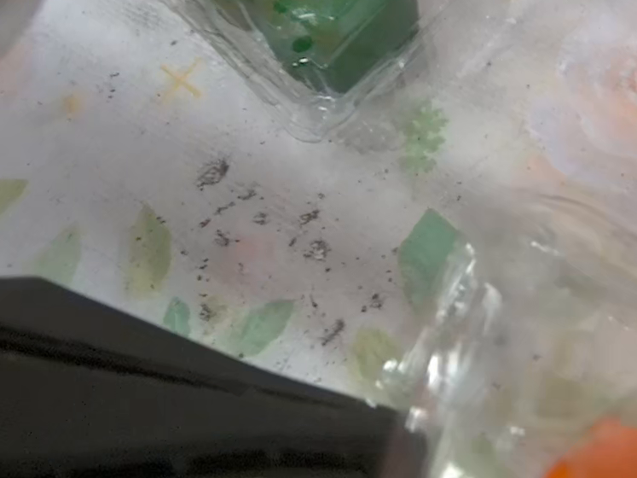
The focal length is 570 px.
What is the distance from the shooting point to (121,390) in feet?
0.323

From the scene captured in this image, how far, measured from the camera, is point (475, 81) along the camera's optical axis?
0.847 feet

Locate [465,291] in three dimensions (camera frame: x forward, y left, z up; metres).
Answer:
(0.232, -0.062, -0.021)

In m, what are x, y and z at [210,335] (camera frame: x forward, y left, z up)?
(0.273, 0.043, -0.039)

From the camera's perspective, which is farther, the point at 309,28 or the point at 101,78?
the point at 101,78

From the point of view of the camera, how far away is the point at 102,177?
0.325m

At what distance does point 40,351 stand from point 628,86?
0.755ft

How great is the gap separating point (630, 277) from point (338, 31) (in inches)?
5.69

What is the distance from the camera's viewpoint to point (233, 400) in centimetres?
10.5

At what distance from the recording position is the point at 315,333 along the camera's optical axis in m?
0.254

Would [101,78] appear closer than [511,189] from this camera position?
No

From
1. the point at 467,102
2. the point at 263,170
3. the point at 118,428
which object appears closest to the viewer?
the point at 118,428

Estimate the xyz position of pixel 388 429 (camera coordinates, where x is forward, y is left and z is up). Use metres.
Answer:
(0.121, -0.015, -0.037)

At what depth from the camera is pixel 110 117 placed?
13.21 inches

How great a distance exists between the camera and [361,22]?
22.2 cm

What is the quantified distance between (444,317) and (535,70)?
0.374 feet

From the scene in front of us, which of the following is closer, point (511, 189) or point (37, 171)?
point (511, 189)

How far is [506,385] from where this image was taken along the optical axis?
215 mm

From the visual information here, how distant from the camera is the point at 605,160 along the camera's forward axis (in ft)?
0.732

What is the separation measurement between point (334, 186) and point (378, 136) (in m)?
0.030

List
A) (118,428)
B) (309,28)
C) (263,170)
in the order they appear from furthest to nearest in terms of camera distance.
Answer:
1. (263,170)
2. (309,28)
3. (118,428)

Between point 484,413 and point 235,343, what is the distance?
4.40 inches

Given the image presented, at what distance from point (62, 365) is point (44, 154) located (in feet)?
0.886
